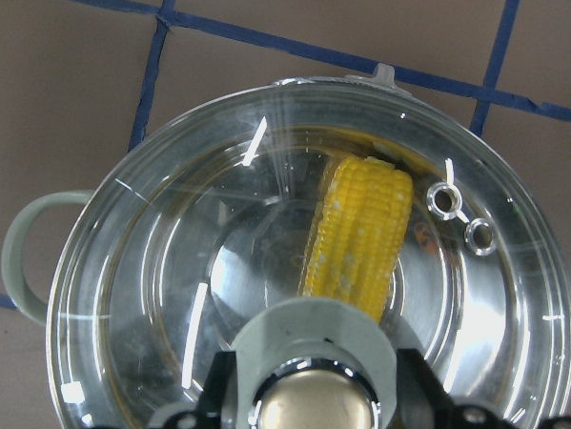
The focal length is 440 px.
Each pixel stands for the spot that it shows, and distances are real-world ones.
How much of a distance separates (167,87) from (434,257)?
0.221 metres

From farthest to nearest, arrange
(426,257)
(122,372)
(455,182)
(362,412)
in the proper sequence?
(426,257) → (122,372) → (455,182) → (362,412)

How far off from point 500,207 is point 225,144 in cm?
13.1

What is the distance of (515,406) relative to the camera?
0.712 feet

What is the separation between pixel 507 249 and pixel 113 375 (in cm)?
20.3

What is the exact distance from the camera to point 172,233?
26.5 centimetres

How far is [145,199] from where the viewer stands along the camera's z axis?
20.7 centimetres

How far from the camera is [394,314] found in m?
0.300

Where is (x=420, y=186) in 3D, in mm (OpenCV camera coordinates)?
(74, -15, 241)

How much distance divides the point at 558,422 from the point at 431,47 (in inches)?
10.91

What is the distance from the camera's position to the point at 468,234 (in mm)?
228

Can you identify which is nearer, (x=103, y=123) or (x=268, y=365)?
(x=268, y=365)

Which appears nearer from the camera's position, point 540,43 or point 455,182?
point 455,182

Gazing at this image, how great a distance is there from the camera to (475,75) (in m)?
0.321

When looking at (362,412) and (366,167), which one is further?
(366,167)

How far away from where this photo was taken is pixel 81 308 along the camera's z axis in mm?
207

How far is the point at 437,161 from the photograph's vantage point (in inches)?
8.07

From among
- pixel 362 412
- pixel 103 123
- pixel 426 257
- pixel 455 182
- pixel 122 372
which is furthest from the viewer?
pixel 103 123

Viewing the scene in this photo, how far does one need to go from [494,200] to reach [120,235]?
0.175 metres

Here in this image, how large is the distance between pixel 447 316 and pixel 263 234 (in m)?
0.129

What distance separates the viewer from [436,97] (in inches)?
12.71

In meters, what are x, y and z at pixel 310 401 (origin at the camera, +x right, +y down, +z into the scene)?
(0.008, 0.060, 0.141)

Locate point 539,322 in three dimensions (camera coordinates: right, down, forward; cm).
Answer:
(12.0, 5.1, 21.0)
